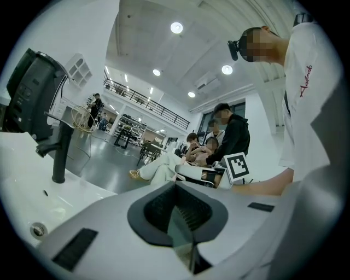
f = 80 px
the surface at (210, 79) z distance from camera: 3.76 m
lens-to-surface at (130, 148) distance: 3.50 m
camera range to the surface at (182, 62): 3.85 m
